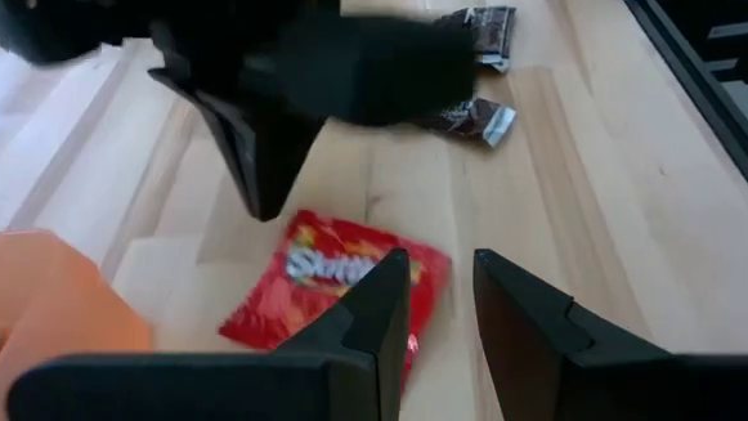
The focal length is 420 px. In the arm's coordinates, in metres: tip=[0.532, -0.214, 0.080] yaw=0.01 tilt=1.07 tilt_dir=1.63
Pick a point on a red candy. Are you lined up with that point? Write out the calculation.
Red candy: at (330, 249)
Spot straight below the gripper: (448, 364)
Offset right in the image ≈ -0.052 m
Offset up in the image ≈ 0.055 m
Image right, in the arm's axes = (cos(yaw), sin(yaw)) = (cos(0.01), sin(0.01)) = (1.000, 0.010)
Image up, in the arm's axes = (-sin(yaw), cos(yaw)) = (-0.010, 1.000)
Move = offset right × image right + offset up × image up = -0.052 × (1.000, 0.010) + 0.055 × (-0.010, 1.000) = (-0.053, 0.054) m
New position = tip + move = (0.532, -0.214) + (-0.053, 0.054) = (0.479, -0.160) m
Length of the move = √((-0.053)² + 0.054²) = 0.076 m
Lined up (within 0.02 m)? 0.076 ≥ 0.02, so no
